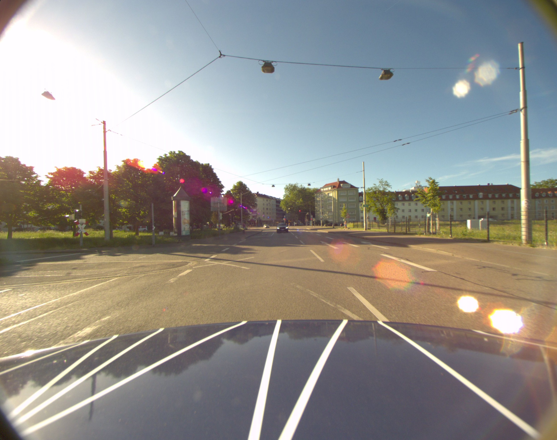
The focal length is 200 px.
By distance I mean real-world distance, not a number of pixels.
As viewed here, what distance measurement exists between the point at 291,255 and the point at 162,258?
671cm

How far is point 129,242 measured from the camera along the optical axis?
55.1 ft

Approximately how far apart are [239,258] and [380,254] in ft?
23.0

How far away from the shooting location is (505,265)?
23.4ft

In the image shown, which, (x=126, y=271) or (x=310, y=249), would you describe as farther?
(x=310, y=249)

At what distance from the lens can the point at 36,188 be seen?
1124 inches

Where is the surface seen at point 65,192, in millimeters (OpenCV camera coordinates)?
(-25703, -3554, 23471)

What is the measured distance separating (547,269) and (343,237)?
14972 millimetres

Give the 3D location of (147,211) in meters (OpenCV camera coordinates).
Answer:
(-22.15, -1.86, 32.91)

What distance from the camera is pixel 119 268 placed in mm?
8148

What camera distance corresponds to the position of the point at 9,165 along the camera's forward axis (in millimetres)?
24657

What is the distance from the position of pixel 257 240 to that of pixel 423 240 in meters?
13.7

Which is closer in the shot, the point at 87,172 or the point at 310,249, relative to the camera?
the point at 310,249

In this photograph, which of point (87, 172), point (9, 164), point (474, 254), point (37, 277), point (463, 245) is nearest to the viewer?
point (37, 277)

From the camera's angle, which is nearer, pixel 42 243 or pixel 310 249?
pixel 310 249

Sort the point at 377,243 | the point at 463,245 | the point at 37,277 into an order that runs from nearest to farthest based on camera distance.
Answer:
the point at 37,277, the point at 463,245, the point at 377,243

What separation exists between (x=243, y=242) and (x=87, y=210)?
61.9 ft

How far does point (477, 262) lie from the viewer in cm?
773

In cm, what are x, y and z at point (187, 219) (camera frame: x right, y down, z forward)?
(-906, -24, 1925)

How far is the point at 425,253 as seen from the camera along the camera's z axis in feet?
33.5

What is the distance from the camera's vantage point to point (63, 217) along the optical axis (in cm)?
2332

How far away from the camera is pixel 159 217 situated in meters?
27.9

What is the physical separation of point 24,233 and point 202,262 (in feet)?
160
